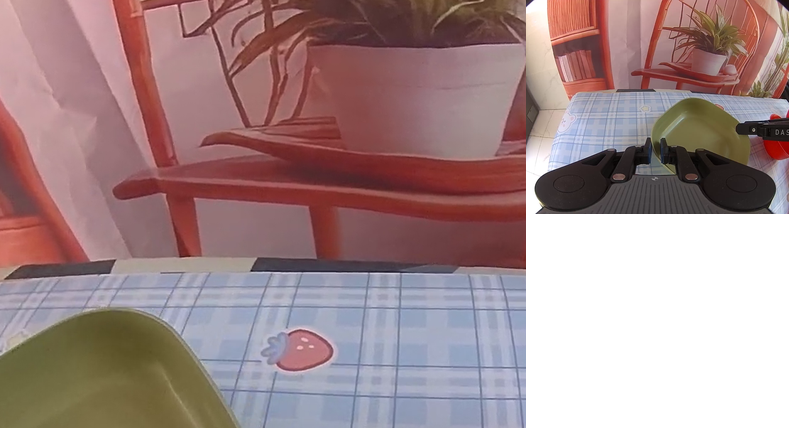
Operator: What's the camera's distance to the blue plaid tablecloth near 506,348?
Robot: Around 0.203 metres.
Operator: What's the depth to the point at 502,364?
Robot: 0.197 metres from the camera.
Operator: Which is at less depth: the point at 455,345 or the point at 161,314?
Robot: The point at 455,345, by the look of it.
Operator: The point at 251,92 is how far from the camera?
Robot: It's about 0.368 metres away.
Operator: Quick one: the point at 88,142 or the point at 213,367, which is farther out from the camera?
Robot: The point at 88,142, I'd say.
